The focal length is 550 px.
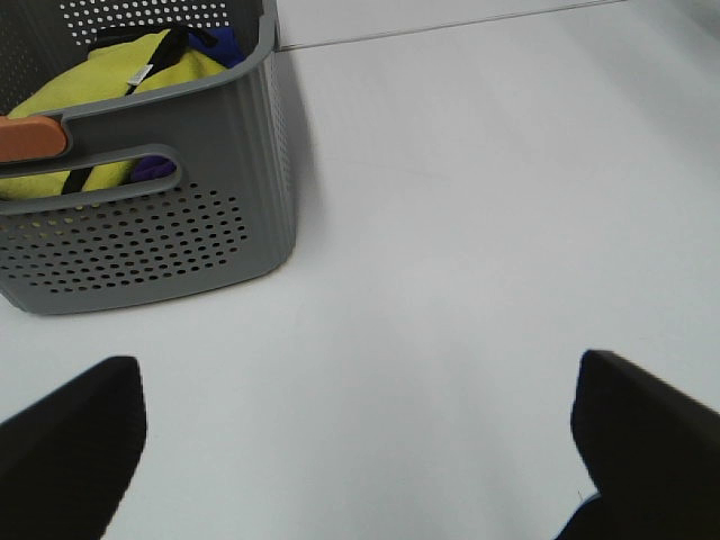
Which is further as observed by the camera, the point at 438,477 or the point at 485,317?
the point at 485,317

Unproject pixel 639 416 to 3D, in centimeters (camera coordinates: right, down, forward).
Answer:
(4.9, 3.0, 9.7)

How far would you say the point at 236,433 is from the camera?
0.361m

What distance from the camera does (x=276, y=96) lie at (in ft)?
1.304

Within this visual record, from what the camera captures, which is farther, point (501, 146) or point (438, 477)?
point (501, 146)

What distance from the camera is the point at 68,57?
588mm

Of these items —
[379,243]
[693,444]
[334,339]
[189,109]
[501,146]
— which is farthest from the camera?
[501,146]

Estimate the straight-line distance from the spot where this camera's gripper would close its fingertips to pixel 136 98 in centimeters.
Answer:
23.2

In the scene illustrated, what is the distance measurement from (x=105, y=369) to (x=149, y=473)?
280 millimetres

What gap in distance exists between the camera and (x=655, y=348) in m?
0.386

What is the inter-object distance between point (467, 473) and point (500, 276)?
0.500 feet

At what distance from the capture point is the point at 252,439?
1.177 ft

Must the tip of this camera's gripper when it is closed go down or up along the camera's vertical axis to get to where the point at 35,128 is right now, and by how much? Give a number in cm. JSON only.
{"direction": "up", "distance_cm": 9.1}

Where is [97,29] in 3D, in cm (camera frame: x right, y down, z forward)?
(-26.9, -22.3, 57.9)

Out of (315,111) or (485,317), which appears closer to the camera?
(485,317)

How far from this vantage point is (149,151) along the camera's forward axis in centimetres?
31.4

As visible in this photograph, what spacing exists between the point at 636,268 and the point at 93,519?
42.2 centimetres

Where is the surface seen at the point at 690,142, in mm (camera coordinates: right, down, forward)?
(308, -96, 521)

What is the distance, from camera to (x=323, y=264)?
447mm

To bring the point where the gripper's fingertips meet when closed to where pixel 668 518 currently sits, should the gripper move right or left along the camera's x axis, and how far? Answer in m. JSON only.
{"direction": "right", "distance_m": 0.050}

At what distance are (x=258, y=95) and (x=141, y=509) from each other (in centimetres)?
25.5

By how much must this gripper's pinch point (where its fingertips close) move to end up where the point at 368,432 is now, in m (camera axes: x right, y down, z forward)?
(0.007, 0.089, 0.237)

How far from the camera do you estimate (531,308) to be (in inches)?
16.13

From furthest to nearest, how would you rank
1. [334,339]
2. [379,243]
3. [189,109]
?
[379,243] > [334,339] > [189,109]

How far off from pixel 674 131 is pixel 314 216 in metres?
0.352

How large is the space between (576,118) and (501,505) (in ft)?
1.244

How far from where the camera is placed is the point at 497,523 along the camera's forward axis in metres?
0.320
